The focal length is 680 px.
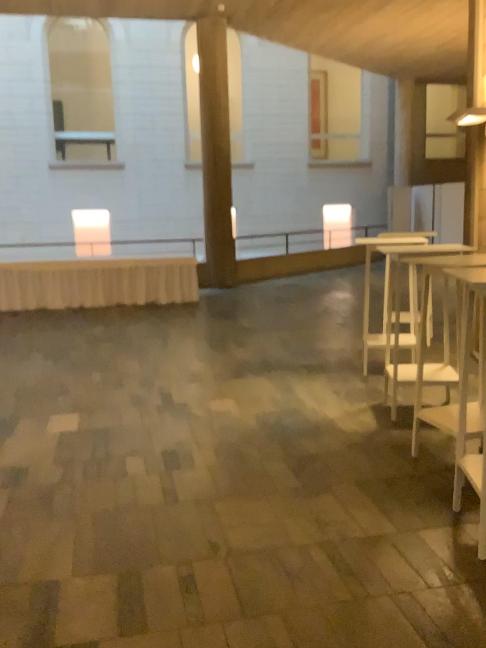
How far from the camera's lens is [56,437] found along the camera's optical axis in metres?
4.48

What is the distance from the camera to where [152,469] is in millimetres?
3937

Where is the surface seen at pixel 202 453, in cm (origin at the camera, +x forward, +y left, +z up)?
(417, 24, -79)

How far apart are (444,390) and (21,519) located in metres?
2.36

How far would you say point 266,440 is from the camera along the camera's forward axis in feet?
14.3

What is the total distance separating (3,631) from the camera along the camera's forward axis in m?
2.49

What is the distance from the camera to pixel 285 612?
8.30 ft

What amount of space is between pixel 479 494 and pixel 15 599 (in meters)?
1.93

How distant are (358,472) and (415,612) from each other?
131cm

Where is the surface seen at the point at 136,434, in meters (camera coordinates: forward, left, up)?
(4.53, 0.70, -0.73)

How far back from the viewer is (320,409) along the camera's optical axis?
4935 millimetres

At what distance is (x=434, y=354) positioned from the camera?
4.00 meters

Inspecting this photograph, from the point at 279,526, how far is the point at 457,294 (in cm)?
139

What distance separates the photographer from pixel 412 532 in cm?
309

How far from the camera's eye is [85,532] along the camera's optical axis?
10.5ft

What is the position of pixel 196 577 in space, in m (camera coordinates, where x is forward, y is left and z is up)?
(2.78, 0.19, -1.02)
